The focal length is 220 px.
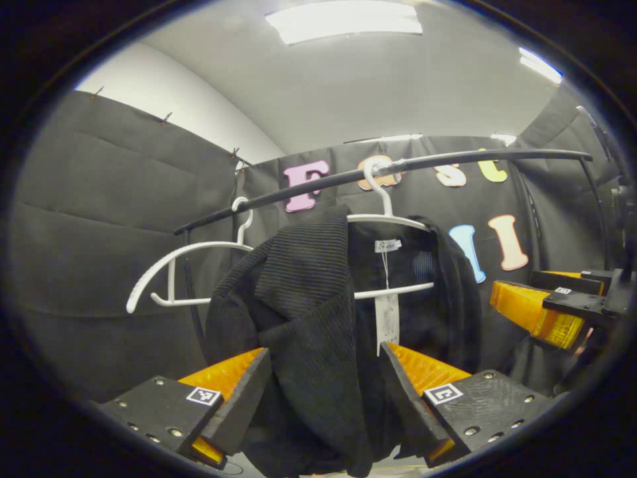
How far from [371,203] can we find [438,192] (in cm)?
38.9

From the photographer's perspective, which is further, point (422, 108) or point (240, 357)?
point (422, 108)

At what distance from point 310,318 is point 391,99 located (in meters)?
2.67

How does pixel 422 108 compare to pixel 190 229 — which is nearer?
pixel 190 229

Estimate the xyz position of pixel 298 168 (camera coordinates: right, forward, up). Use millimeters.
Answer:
(-123, 1257, 496)

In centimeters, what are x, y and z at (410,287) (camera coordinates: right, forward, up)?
(13.0, 27.4, -7.8)

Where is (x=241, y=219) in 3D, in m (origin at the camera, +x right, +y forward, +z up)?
(-0.464, 1.210, 0.134)

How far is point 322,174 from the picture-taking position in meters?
1.20

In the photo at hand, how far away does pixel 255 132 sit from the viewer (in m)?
2.35

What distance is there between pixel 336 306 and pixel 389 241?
0.15 m

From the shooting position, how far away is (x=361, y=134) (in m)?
2.57

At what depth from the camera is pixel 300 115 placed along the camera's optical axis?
229.5 centimetres

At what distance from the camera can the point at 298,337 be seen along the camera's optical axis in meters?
0.16

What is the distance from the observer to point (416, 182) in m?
1.06

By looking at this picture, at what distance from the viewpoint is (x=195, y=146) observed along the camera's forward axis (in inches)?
40.83

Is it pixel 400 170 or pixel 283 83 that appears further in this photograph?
pixel 283 83

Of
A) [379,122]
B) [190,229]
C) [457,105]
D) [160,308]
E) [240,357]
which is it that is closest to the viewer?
[240,357]

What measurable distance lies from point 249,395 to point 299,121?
9.790ft

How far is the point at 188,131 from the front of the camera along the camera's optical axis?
3.230ft

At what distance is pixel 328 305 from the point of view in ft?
0.55

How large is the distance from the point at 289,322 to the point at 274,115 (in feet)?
9.48

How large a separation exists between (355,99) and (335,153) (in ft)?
4.75

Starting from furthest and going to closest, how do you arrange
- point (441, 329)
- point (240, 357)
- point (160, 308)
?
point (160, 308) > point (441, 329) > point (240, 357)
